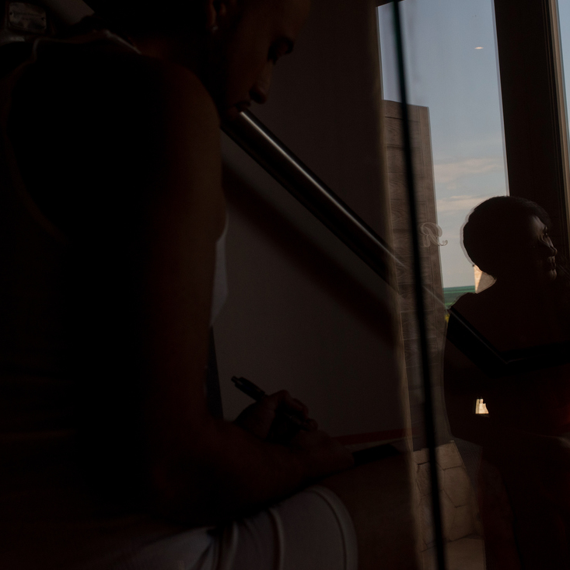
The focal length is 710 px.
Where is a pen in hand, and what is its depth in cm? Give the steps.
Location: (281, 414)
Edge pixels: (235, 375), (297, 432)
Size in pixels = sqrt((297 - 235)^2 + (432 - 375)^2) = 84 px
True size ≈ 11.0 cm
Depth = focal length * true size / size in pixels = 710 * 11.0 / 84 = 93.0 cm
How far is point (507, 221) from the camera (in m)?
0.848
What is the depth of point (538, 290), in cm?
84.5
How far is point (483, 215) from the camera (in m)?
0.866
